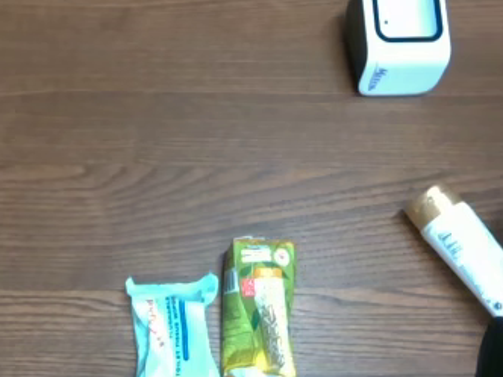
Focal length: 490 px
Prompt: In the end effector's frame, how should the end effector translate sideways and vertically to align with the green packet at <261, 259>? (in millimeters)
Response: Right: 40mm / down: 168mm.

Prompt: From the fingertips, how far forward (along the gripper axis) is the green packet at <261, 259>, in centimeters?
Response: 25.7cm.

